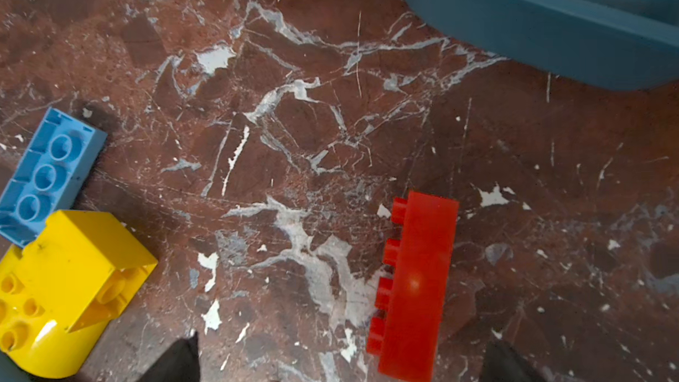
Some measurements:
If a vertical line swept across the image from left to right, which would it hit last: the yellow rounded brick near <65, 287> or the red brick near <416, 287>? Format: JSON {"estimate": "the red brick"}
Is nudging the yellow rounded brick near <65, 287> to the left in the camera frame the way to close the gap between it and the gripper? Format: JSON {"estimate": "no"}
